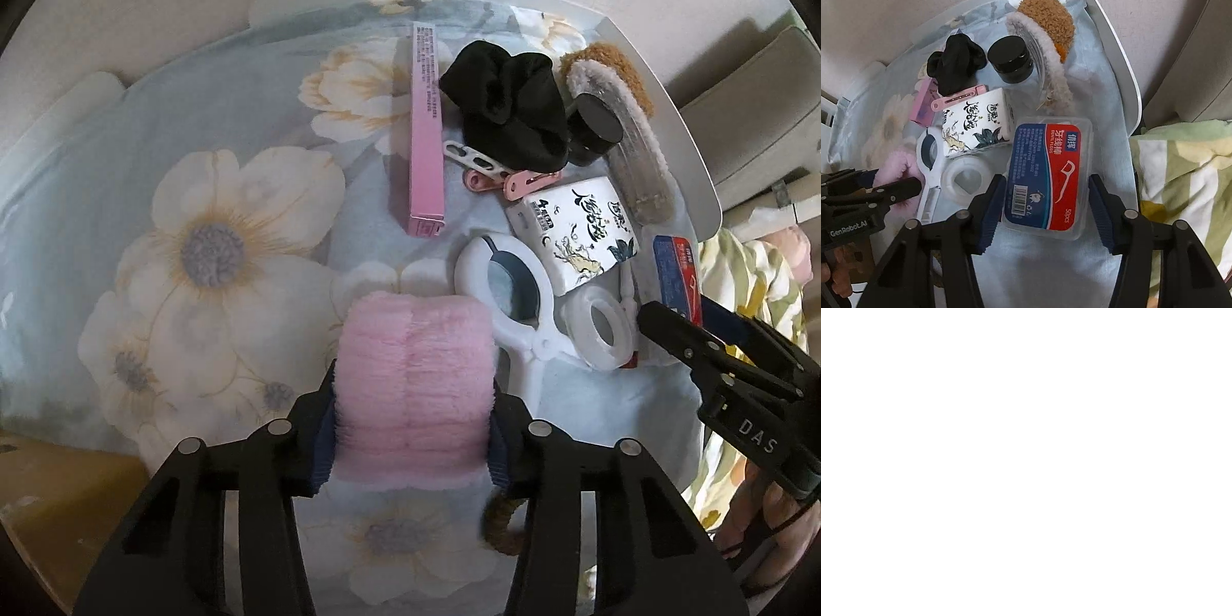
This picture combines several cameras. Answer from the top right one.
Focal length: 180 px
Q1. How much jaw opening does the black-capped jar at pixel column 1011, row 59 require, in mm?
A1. 33 mm.

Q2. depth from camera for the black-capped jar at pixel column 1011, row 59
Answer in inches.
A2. 5.4 in.

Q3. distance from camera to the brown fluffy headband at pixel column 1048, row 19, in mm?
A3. 140 mm.

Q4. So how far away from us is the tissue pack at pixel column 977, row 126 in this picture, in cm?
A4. 13.7 cm.

